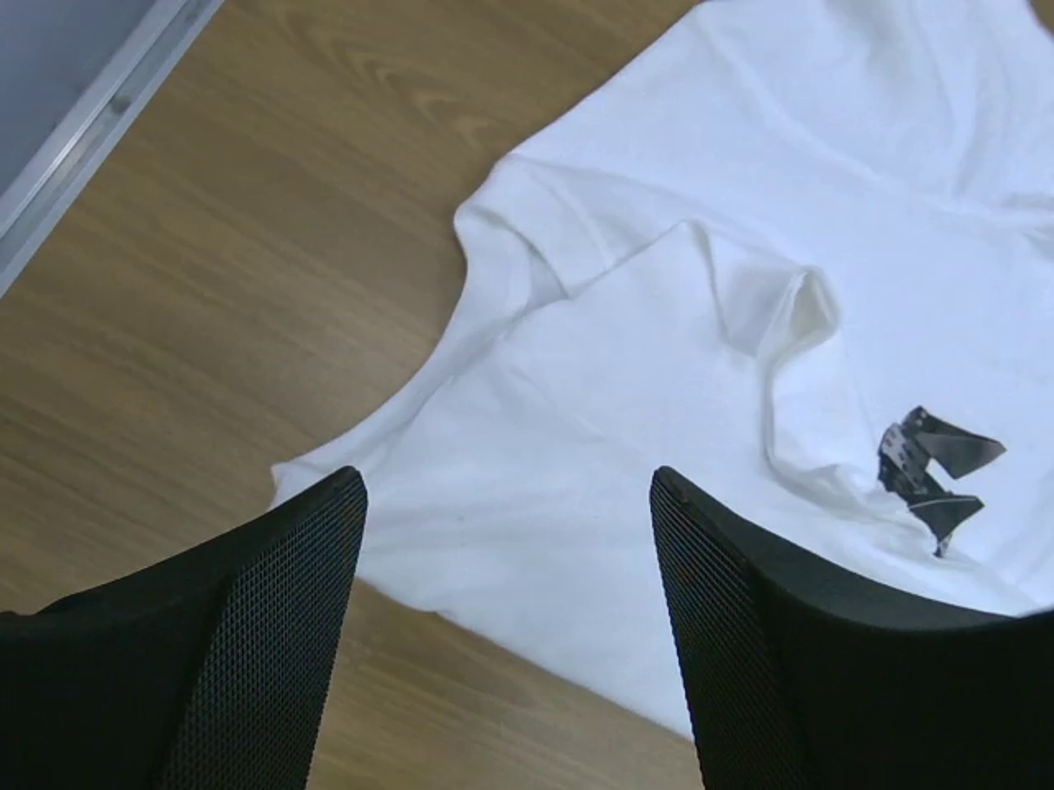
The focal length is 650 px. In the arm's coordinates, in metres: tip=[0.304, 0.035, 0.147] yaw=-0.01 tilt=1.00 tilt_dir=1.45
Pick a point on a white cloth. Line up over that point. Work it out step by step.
White cloth: pixel (778, 242)
Spot straight below the gripper: (464, 481)
Gap right in the image ≈ 0.151 m
Gap up in the image ≈ 0.115 m
Image right, in the arm's axes = (cos(yaw), sin(yaw)) = (cos(-0.01), sin(-0.01)) = (1.000, -0.010)
Image up, in the arm's axes = (-sin(yaw), cos(yaw)) = (0.010, 1.000)
Move = gap right × image right + gap up × image up = 0.151 × (1.000, -0.010) + 0.115 × (0.010, 1.000) = (0.152, 0.113) m
Target = tip + move = (0.304, 0.035) + (0.152, 0.113) = (0.456, 0.148) m
Length of the move = √(0.152² + 0.113²) = 0.189 m
Lined up to begin with (within 0.02 m)? 0.189 ≥ 0.02, so no
